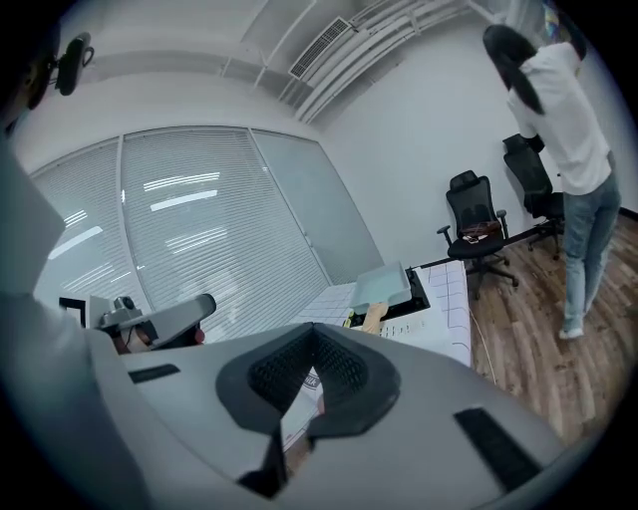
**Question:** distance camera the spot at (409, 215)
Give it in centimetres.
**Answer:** Approximately 178.9 cm

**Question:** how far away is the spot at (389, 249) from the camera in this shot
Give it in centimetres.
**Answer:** Approximately 213.3 cm

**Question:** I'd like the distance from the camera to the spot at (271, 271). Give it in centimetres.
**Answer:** Approximately 94.4 cm

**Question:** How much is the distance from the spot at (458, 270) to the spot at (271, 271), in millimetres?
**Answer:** Approximately 969 mm

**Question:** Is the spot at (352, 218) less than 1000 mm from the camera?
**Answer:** No

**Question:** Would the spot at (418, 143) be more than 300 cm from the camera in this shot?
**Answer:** No

